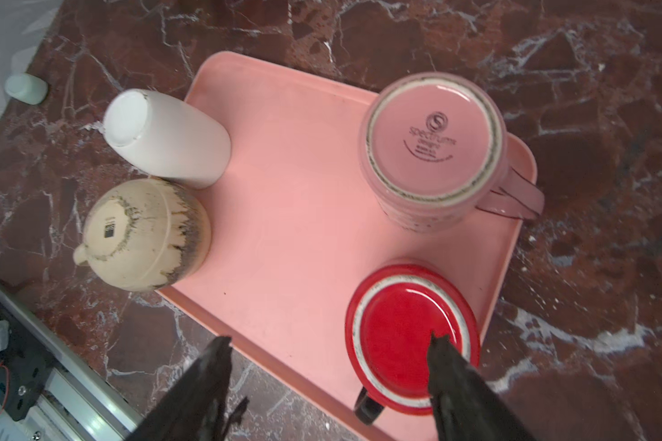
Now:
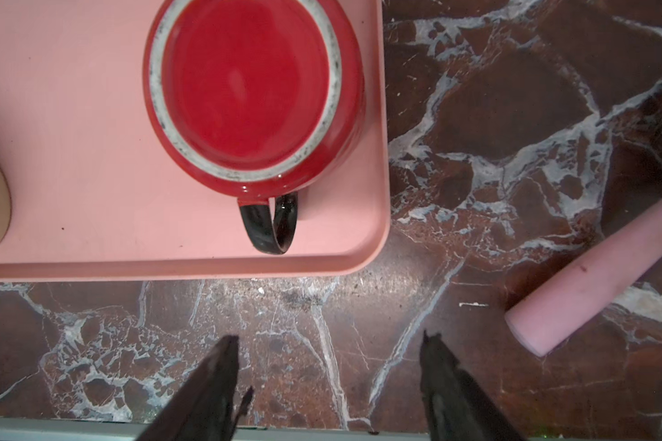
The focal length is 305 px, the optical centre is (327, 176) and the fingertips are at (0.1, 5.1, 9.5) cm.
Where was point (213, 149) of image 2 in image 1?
[372, 363]
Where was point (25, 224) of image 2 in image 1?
[205, 275]
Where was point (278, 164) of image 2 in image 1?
[409, 399]
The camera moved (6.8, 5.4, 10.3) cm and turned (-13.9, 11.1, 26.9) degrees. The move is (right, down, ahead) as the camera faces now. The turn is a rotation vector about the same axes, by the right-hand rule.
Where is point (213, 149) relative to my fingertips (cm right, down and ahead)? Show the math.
Match in image 1: (372, 363)
Lens distortion: small
With the camera's turn undone = (372, 363) rotated by (13.9, -11.1, -26.9) degrees = (367, 250)
Disparity in x = 367 - 213 = 154 px
Pixels from centre = 367 - 327 = 40 px
Depth = (focal length * move right - pixels from centre * move ahead) / disparity = (305 * 6.8 - 40 * 10.3) / 154 = (2074 - 412) / 154 = 1662 / 154 = 10.8 cm
Right of the camera = (x - centre x) * depth / focal length = (213 - 327) * 10.8 / 305 = -4.0 cm
Down from the camera = (y - centre y) * depth / focal length = (149 - 176) * 10.8 / 305 = -1.0 cm
Offset = (right, down, depth) - fingertips = (-4.0, -1.0, 10.8) - (0.1, 5.1, 9.5) = (-4.1, -6.1, 1.3) cm
Is that point where the fingertips would close? no
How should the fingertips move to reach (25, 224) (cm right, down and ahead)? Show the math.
Match in image 1: (205, 275)
Lens distortion: small
With the camera's turn undone = (205, 275) rotated by (13.9, -11.1, -26.9) degrees = (188, 263)
Disparity in x = 188 - 25 = 163 px
Pixels from centre = 188 - 327 = -139 px
Depth = (focal length * move right - pixels from centre * move ahead) / disparity = (305 * 6.8 - (-139) * 10.3) / 163 = (2074 - (-1431.7)) / 163 = 3505.7 / 163 = 21.5 cm
Right of the camera ≈ -21.4 cm
Down from the camera ≈ 3.1 cm
Offset = (right, down, depth) - fingertips = (-21.4, 3.1, 21.5) - (0.1, 5.1, 9.5) = (-21.5, -2.0, 12.0) cm
Is that point where the fingertips would close? no
